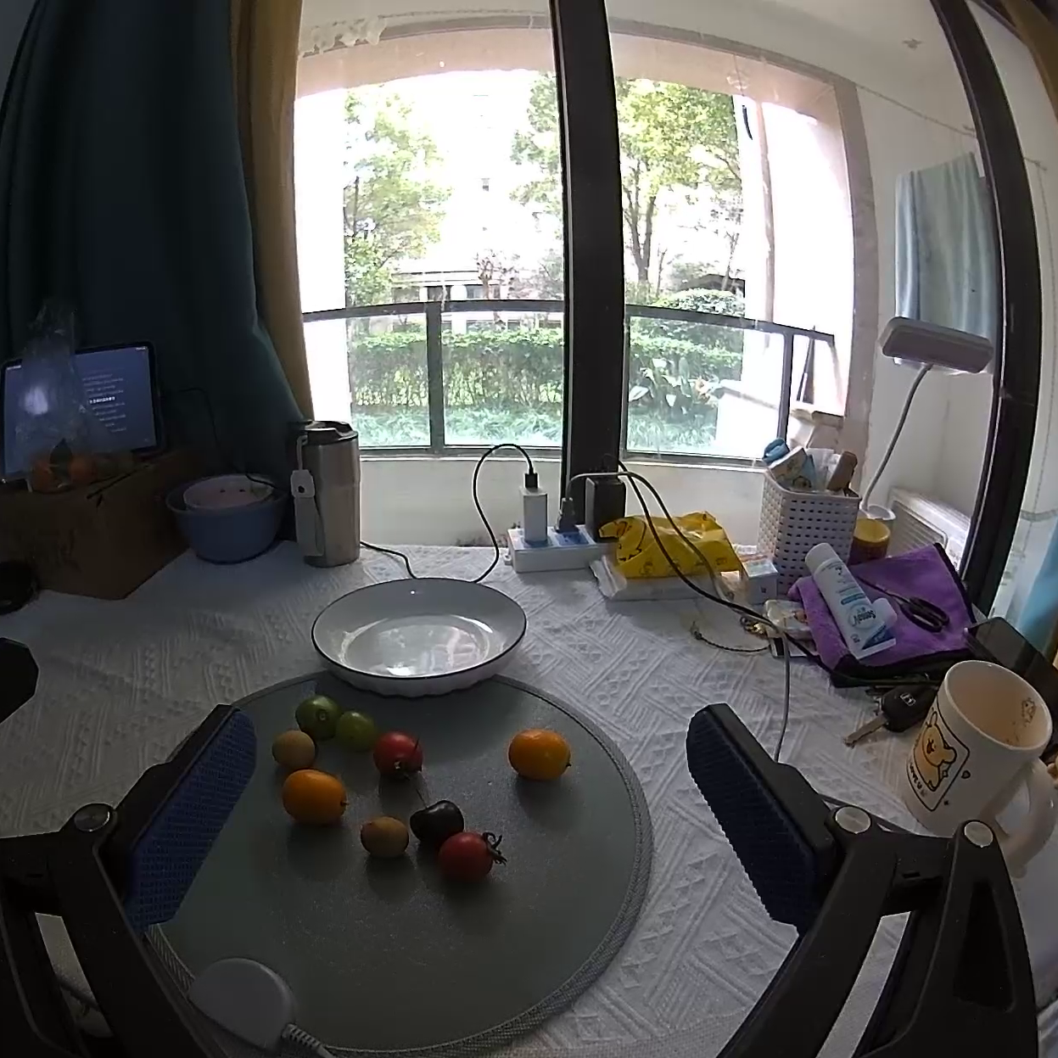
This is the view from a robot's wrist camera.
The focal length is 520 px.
If a cursor that belongs on the power strip sat on the steel tumbler instead, which way would it be off, right or left?
left
Does the steel tumbler fall inside the right half of the frame?
no
Which is horizontally closer to the image's right edge, the power strip or the tube?
the tube
To centre the tube in view, should the wrist camera pan right or left?
right
If this photo were mirrored left to right, would the blue bowl located at (226, 517) end up on the right half?
yes
If the camera rolled a full turn around its lens axis, which side of the image would the blue bowl located at (226, 517) be on, left or right?
left
